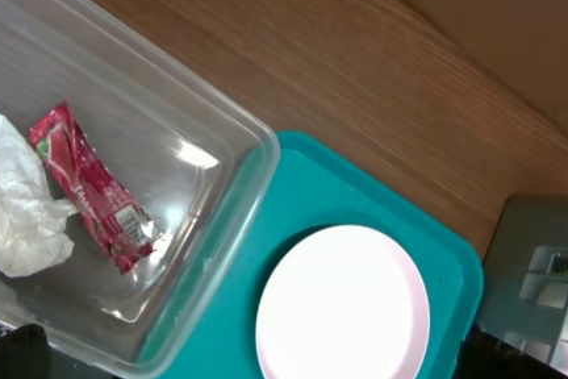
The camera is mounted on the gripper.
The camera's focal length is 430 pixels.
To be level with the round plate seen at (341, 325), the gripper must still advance 0.247 m.
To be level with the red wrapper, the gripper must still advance 0.219 m.
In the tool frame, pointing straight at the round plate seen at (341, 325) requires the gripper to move down.
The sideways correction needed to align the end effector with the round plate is 0.081 m to the right.
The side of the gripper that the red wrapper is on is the left.
